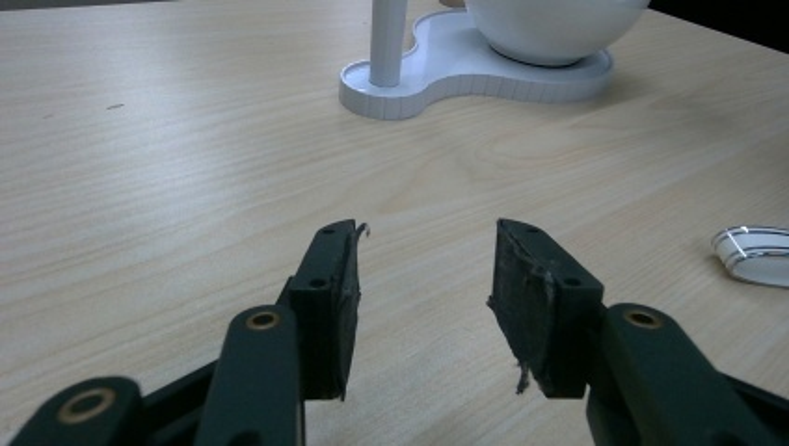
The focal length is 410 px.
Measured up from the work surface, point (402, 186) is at 0.00 metres.
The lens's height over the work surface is 0.13 metres.
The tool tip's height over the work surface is 0.04 metres.
